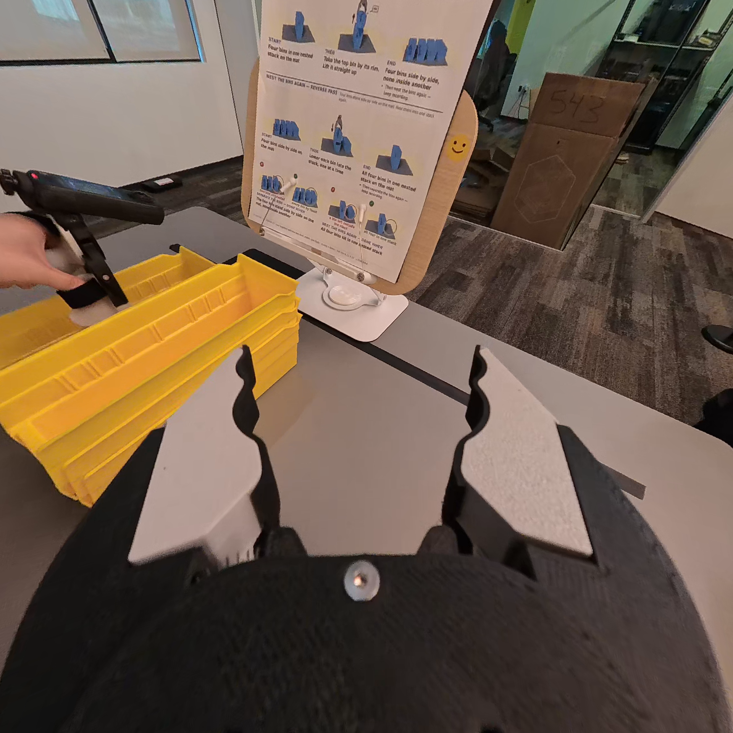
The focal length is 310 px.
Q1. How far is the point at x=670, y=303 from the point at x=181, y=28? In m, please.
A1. They're about 4.100 m apart.

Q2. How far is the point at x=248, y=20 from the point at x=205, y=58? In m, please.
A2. They're about 0.469 m apart.

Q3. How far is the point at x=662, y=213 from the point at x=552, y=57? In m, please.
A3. They're about 3.737 m apart.

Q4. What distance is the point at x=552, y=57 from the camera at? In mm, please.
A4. Approximately 4818 mm.

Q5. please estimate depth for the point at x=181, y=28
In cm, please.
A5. Around 239.3 cm.

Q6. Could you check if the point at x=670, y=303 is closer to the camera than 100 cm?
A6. no

